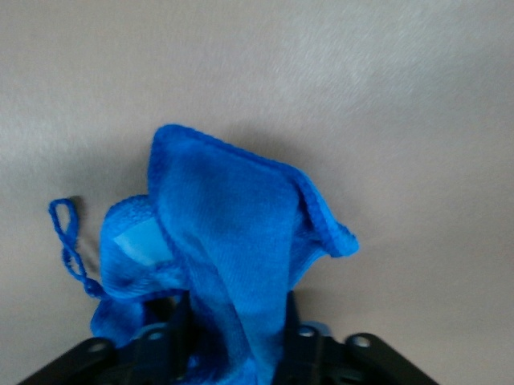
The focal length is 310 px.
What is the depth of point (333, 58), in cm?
12.4
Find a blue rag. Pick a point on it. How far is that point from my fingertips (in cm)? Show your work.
Where the fingertips would meet: at (238, 306), depth ≈ 16.4 cm
Blue rag: at (230, 224), depth ≈ 10.9 cm
Forward = object depth − fingertip depth = 10.9 − 16.4 = -5.5 cm
Right of the fingertips ≈ 0.1 cm
Down from the fingertips ≈ -4.9 cm
Distance = √(forward² + right² + down²) = √((-5.5)² + 0.1² + (-4.9)²) = 7.4 cm
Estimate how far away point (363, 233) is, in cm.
14.2
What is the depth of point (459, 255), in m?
0.14
